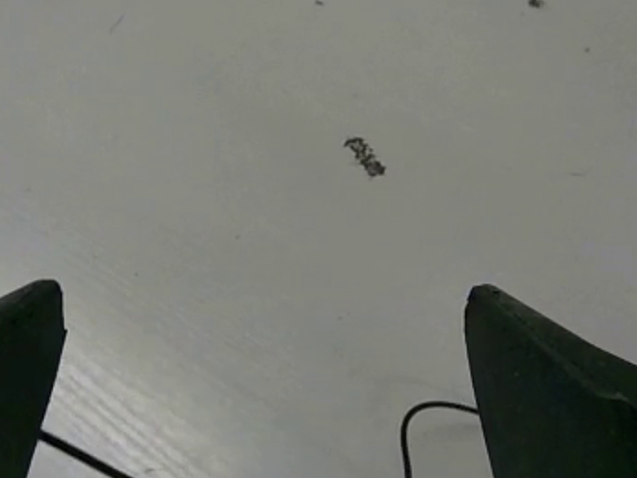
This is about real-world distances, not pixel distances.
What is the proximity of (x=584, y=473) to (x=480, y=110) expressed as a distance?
0.346 metres

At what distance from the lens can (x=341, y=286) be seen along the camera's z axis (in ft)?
1.176

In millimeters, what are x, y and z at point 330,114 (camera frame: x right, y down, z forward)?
(6, -71, 407)

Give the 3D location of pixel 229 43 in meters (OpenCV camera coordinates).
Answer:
(-0.054, -0.118, 0.427)

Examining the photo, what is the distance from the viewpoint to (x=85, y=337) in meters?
0.336

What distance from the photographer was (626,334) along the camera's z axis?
357mm

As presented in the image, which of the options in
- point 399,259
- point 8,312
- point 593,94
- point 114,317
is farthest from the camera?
point 593,94

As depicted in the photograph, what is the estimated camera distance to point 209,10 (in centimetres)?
43.9

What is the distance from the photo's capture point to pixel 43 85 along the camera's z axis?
1.323ft

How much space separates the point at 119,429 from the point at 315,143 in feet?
0.592

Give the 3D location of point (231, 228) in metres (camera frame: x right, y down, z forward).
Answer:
(-0.045, -0.006, 0.369)

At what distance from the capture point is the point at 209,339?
1.119ft

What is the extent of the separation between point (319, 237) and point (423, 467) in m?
0.122

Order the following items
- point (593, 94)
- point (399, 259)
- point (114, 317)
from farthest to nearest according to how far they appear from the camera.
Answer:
1. point (593, 94)
2. point (399, 259)
3. point (114, 317)

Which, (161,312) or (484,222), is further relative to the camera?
(484,222)

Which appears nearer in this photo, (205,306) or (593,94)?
(205,306)

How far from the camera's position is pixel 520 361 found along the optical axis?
4.59 inches

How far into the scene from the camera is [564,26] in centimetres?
45.2

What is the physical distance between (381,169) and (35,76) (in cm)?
20.7

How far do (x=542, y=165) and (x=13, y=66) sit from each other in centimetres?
30.8

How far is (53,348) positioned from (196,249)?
22.0 cm

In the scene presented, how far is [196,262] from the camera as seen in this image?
359 mm

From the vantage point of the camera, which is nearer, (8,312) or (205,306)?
(8,312)
